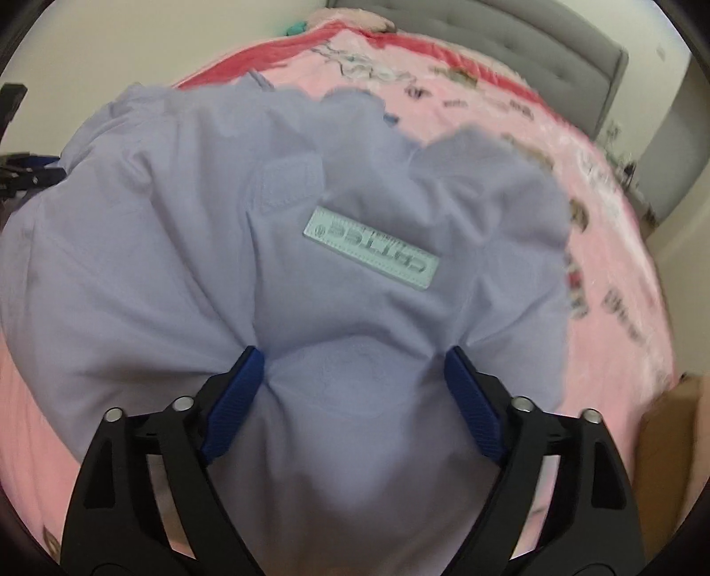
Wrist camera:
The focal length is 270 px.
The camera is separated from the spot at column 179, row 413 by 0.067 meters.
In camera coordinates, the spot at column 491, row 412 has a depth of 0.074 meters.
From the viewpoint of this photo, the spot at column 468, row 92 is 0.527 meters away.
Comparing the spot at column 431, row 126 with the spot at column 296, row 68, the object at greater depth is the spot at column 296, row 68.
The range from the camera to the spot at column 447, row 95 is 0.475 meters.
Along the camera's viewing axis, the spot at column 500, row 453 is 0.061 meters out.
